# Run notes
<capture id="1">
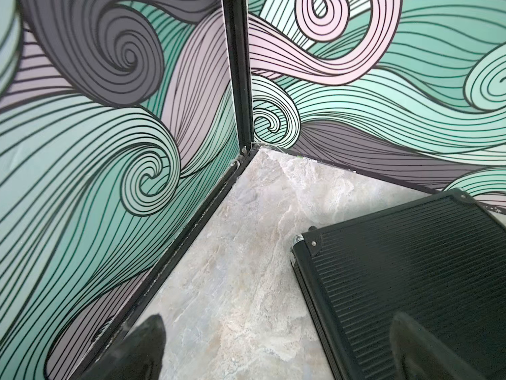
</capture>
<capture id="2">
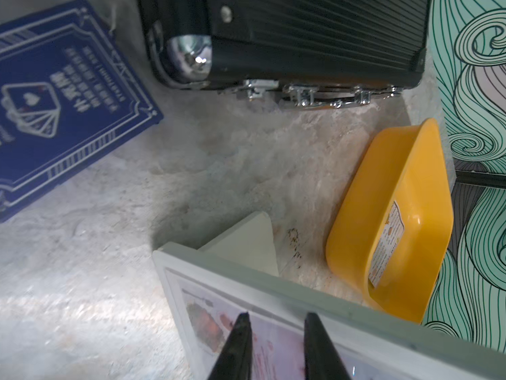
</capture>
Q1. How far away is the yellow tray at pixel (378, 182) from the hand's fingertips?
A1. 23.7 centimeters.

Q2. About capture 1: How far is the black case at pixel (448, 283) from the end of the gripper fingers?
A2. 26.7 centimeters.

